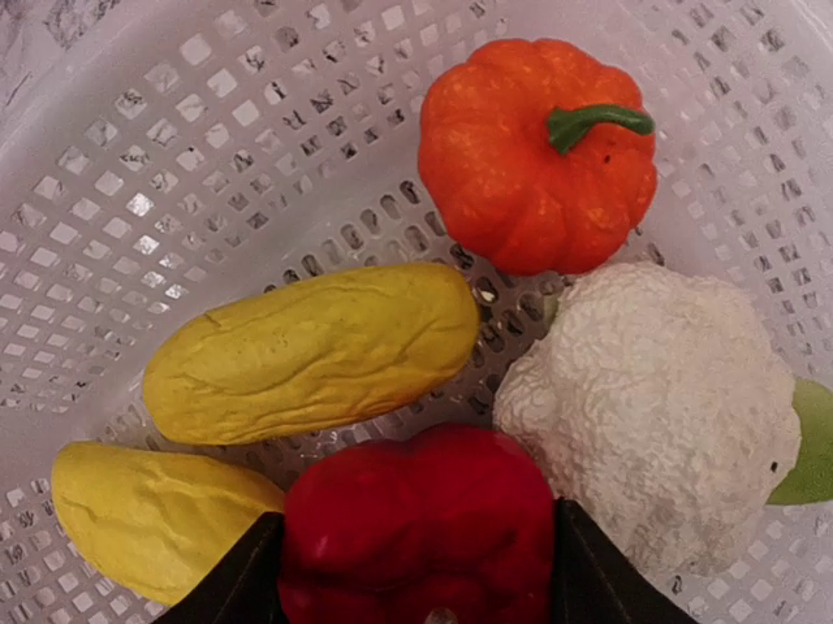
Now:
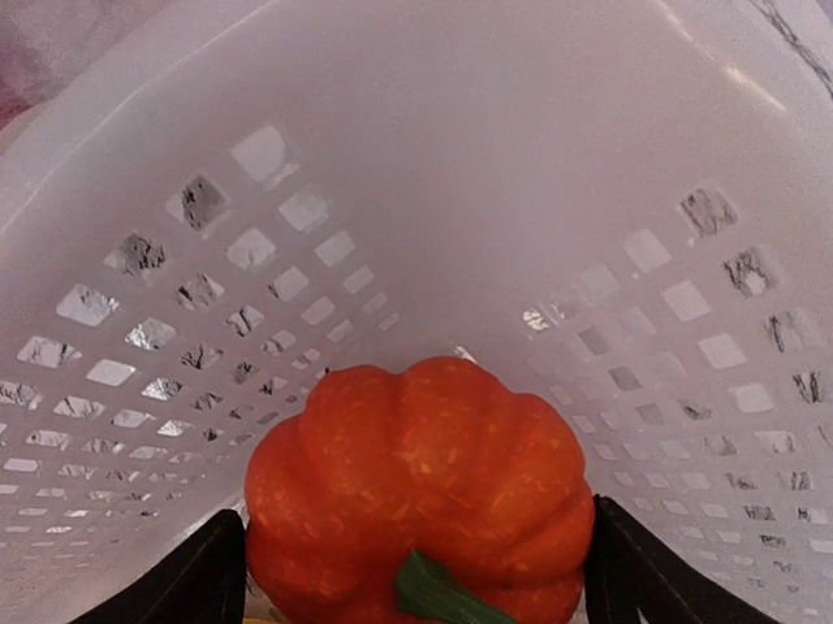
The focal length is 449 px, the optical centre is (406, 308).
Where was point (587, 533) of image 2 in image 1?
on the gripper
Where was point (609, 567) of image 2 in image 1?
on the gripper
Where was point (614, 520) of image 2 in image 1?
on the gripper
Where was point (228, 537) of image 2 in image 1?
on the gripper
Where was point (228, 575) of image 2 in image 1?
on the gripper
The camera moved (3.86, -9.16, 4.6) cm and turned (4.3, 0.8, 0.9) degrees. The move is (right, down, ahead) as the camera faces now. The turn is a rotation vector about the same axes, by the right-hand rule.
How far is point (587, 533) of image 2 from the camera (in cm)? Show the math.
In image 1: it moves with the camera, so can't triangulate
Depth ≈ 7.3 cm
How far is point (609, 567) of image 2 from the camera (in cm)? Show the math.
In image 1: it moves with the camera, so can't triangulate
Depth ≈ 6.9 cm
